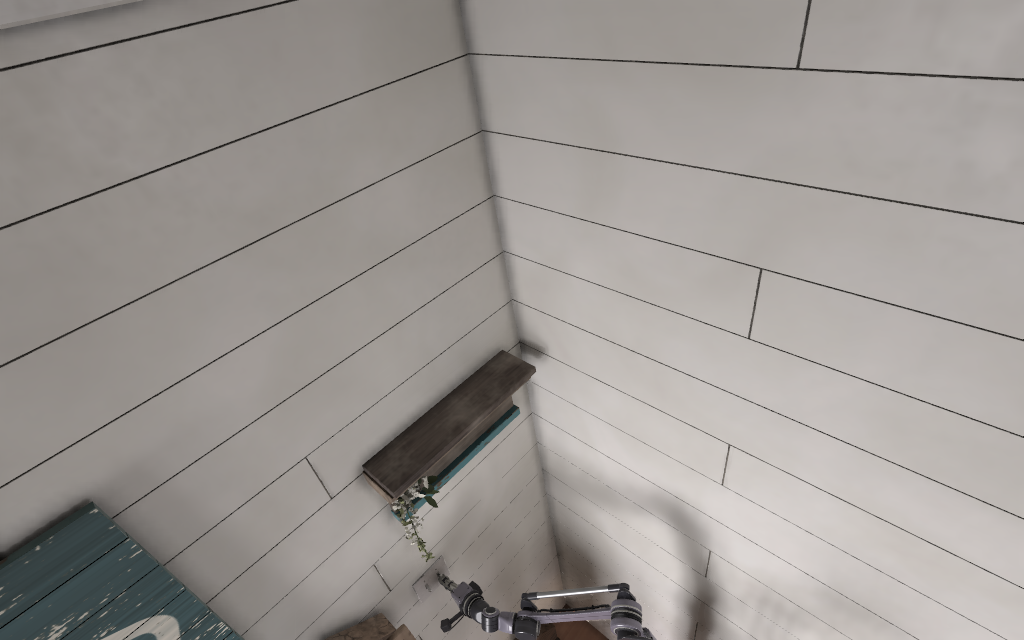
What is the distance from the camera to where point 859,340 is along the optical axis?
2.649 ft

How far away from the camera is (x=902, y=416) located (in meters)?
0.83

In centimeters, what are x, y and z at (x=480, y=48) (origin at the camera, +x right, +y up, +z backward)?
(-6.1, 52.7, -101.0)

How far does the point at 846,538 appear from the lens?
1.05 meters

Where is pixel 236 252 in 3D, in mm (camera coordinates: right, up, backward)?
(-444, 109, -838)

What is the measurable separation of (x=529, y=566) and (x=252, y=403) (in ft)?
4.96

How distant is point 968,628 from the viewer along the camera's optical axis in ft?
3.16

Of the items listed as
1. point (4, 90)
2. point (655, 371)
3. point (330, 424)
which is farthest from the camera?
point (655, 371)

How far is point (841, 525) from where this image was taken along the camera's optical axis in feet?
3.41

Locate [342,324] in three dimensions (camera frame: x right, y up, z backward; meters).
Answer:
(-0.337, -0.009, -1.035)

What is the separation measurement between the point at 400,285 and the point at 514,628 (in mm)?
947

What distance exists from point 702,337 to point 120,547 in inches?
41.97

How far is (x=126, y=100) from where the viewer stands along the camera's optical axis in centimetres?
67.3

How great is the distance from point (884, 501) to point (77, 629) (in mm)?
1368

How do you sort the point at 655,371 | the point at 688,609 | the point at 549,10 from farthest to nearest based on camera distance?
the point at 688,609 → the point at 655,371 → the point at 549,10

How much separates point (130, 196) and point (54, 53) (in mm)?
176

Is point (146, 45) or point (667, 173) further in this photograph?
point (667, 173)

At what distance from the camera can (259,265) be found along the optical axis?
873 millimetres

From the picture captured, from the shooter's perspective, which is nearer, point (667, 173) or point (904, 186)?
point (904, 186)

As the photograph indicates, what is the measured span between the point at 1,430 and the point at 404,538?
93.8 centimetres

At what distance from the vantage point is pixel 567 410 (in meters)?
1.53

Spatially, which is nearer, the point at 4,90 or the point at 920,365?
the point at 4,90

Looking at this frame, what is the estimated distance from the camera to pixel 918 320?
73.3 cm
